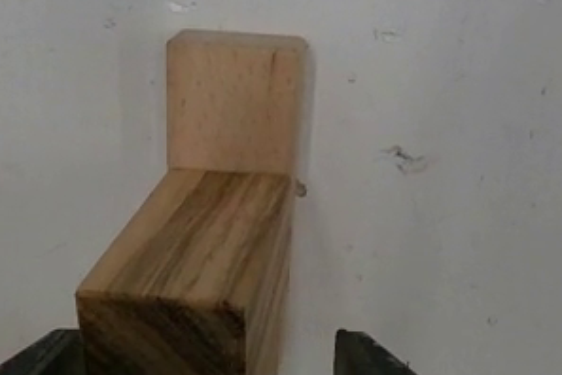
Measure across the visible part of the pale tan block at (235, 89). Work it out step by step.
True span ≈ 3.1 cm
Opposite edges: (229, 170), (240, 32)
Apparent span = √((240 - 229)² + (170 - 32)²) = 138 px
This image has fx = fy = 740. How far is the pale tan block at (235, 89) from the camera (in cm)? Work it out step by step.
Distance from the camera = focal length · true span / apparent span = 740 · 3.1 / 138 = 16.6 cm
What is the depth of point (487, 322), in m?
0.194
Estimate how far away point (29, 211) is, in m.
0.206
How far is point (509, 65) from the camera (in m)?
0.163
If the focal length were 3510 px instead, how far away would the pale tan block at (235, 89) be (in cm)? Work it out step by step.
Distance from the camera = focal length · true span / apparent span = 3510 · 3.1 / 138 = 78.8 cm
